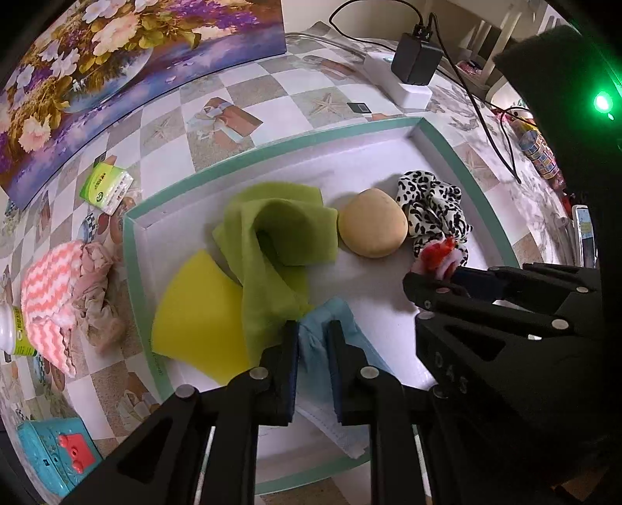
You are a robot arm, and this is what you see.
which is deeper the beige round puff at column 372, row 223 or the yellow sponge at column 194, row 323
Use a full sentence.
Measured from the camera, the farther of the beige round puff at column 372, row 223 and the yellow sponge at column 194, row 323 is the beige round puff.
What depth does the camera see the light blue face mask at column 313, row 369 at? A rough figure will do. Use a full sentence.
The z-distance from the camera to the light blue face mask at column 313, row 369 is 0.11 m.
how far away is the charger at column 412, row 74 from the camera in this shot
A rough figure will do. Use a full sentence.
The camera is separated from the charger at column 412, row 74 by 0.19 m.
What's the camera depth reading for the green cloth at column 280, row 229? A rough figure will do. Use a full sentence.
Judging by eye, the green cloth at column 280, row 229 is 0.14 m from the camera.
